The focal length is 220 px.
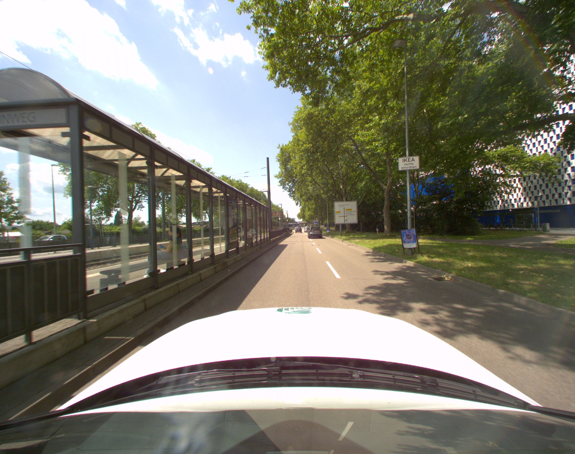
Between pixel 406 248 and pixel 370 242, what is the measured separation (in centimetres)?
496

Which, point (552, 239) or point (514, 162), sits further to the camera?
point (514, 162)

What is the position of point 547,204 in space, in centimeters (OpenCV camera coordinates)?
(3506, -286, 2945)

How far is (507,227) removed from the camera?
31.5 m

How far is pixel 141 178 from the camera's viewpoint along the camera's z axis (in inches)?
228

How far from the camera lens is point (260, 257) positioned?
10.6 m

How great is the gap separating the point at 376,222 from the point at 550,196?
26931 millimetres

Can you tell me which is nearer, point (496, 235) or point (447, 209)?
point (496, 235)

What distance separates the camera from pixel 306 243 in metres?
19.9

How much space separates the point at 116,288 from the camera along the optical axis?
11.1 feet

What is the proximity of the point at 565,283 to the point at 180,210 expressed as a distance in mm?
52945

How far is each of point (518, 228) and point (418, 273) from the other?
120 feet

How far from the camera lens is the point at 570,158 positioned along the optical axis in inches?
1055

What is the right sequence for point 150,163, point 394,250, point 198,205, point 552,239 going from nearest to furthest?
point 150,163 → point 394,250 → point 552,239 → point 198,205

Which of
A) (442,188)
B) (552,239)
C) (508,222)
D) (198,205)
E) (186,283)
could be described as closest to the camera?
(186,283)

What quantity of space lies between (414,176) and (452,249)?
117 ft

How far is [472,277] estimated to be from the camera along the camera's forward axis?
567 cm

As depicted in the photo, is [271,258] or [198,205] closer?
[271,258]

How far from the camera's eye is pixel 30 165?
2.85m

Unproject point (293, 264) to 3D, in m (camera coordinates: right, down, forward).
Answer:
(0.07, 1.56, 8.74)

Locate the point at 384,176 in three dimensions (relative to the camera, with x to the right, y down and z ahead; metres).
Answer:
(10.07, -5.22, 23.17)

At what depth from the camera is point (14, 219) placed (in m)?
23.0

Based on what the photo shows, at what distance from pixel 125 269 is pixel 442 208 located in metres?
34.1
